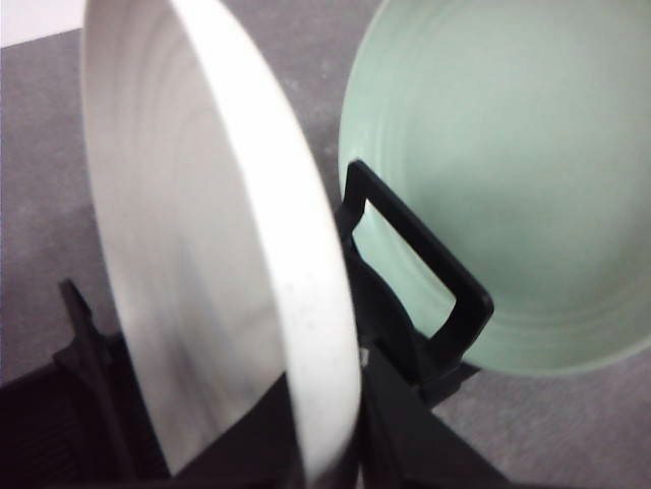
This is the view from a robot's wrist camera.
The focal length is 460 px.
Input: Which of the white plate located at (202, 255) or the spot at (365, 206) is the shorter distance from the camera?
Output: The nearer one is the white plate located at (202, 255).
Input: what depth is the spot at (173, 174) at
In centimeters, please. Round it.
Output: 19 cm from the camera.
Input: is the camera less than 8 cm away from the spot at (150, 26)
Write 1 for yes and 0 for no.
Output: 0
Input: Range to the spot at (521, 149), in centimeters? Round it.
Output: Somewhere near 23 cm.
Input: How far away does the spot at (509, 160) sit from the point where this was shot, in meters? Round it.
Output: Looks like 0.23 m.
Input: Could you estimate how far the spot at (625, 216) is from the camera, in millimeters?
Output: 191 mm.
